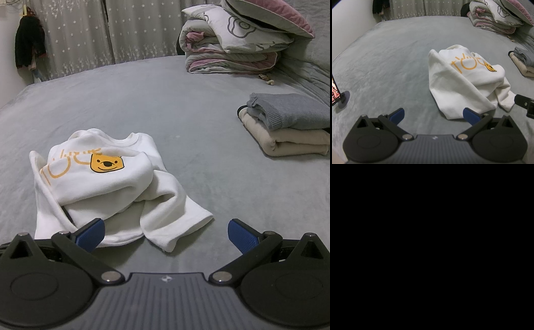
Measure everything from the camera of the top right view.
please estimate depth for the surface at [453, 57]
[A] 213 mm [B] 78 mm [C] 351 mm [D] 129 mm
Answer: [A] 213 mm
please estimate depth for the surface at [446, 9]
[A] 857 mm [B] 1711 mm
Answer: [B] 1711 mm
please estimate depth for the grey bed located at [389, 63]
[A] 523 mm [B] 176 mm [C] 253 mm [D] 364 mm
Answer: [D] 364 mm
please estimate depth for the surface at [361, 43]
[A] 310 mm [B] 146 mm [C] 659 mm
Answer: [C] 659 mm
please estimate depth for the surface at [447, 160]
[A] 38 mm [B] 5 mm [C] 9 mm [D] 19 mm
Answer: [A] 38 mm
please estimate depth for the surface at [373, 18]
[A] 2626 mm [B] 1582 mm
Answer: [B] 1582 mm
